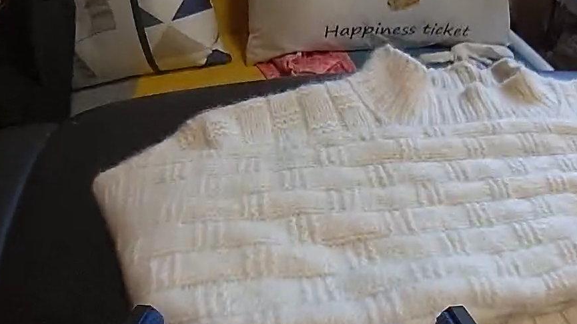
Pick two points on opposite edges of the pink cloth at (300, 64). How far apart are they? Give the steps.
Physical span: about 15.8 cm
Opposite edges: (256, 67), (351, 61)
Span in the image = sqrt((351 - 256)^2 + (67 - 61)^2) = 95 px
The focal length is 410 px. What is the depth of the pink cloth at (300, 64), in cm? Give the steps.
Depth = focal length * physical span / span in the image = 410 * 15.8 / 95 = 68.2 cm
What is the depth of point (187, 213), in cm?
17.2
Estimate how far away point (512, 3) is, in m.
1.100
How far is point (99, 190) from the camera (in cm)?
19.8
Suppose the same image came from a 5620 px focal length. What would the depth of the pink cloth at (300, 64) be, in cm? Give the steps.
Depth = focal length * physical span / span in the image = 5620 * 15.8 / 95 = 934.7 cm
